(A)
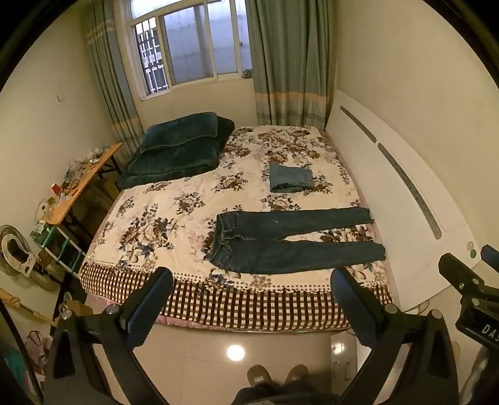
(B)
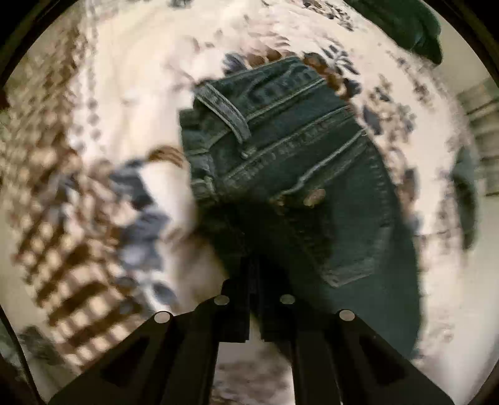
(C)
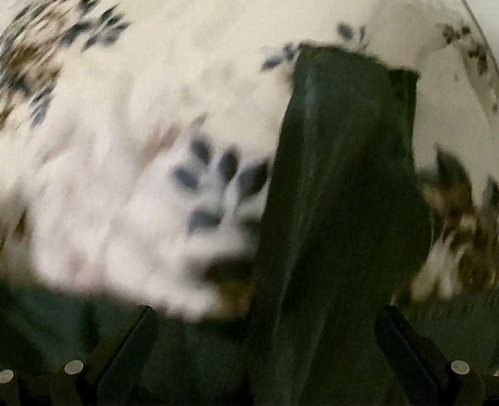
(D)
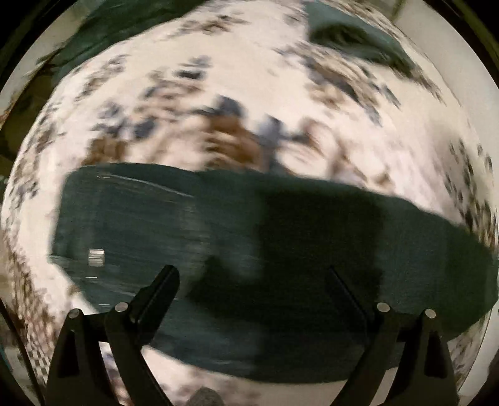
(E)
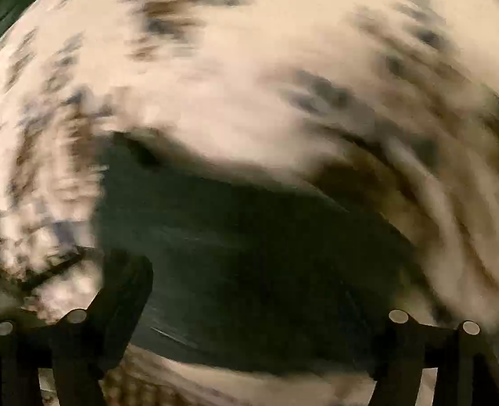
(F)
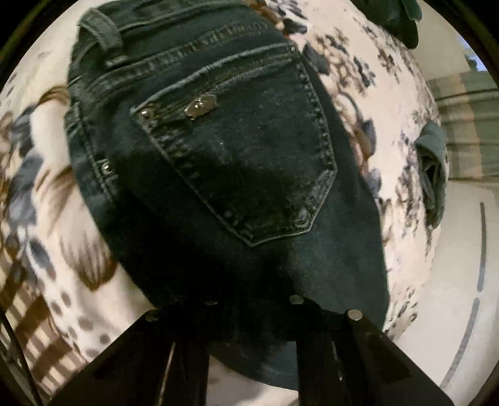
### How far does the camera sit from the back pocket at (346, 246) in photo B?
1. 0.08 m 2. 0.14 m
2.

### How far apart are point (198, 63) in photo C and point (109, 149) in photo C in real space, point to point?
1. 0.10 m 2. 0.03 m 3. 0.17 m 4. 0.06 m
1.

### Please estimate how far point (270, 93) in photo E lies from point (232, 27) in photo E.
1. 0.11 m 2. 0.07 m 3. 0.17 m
1.

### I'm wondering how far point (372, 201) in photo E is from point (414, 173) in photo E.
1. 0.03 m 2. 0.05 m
2.

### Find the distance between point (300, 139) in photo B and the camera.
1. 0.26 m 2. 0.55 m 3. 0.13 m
3.

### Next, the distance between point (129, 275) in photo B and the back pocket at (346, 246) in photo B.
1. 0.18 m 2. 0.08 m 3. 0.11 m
1.

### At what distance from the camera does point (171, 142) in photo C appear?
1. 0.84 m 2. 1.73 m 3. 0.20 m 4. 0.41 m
3.

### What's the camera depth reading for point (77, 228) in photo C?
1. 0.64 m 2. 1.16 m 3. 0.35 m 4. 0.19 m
4.

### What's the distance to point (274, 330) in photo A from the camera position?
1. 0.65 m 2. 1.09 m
1.

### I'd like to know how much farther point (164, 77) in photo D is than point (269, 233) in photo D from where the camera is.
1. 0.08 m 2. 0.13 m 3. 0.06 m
1.

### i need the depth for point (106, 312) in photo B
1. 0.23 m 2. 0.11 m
2.

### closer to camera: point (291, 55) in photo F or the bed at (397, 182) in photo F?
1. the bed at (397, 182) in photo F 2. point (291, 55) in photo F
2.

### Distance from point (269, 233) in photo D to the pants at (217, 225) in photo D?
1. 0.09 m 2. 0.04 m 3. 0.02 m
2.

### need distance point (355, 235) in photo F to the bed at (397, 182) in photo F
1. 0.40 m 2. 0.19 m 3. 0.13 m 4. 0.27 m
2.

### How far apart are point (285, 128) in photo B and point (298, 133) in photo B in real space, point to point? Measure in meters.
0.01 m

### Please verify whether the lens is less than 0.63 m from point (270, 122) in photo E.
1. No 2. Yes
2.

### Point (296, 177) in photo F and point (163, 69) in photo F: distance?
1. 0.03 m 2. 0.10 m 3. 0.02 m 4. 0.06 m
2.

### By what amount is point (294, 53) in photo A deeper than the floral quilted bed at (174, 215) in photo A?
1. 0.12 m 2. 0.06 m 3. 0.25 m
3.

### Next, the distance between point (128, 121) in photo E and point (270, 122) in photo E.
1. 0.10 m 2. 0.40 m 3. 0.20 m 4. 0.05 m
3.

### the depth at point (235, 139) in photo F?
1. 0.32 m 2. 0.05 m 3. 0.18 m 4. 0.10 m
4.

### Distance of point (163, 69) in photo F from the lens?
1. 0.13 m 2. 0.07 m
2.

